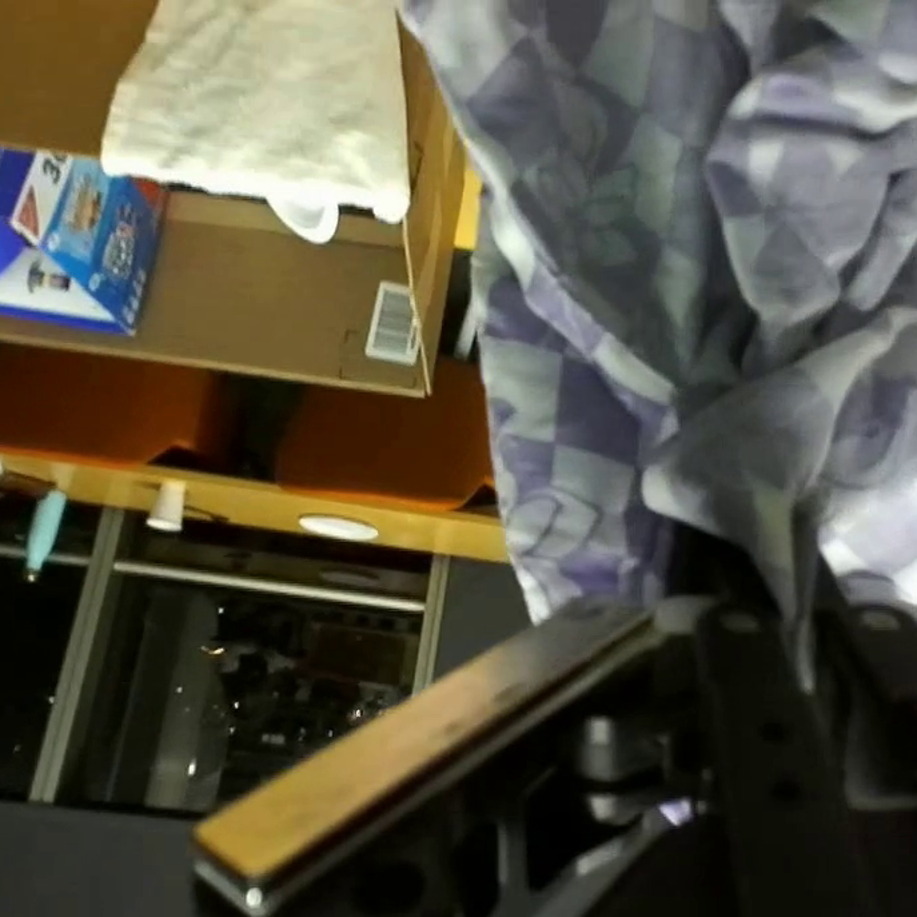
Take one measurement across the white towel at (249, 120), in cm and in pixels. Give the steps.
Physical size ≈ 18.7 cm
Opposite edges: (107, 120), (405, 120)
Size in pixels = 405 - 107 = 298 px
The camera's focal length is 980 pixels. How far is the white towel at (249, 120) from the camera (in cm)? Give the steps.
Distance from the camera = focal length × physical size / size in pixels = 980 × 18.7 / 298 = 61.5 cm
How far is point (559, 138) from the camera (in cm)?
14.8
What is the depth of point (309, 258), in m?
0.95
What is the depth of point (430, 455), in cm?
242.8
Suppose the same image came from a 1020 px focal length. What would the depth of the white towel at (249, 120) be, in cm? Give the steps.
Distance from the camera = focal length × physical size / size in pixels = 1020 × 18.7 / 298 = 64.0 cm
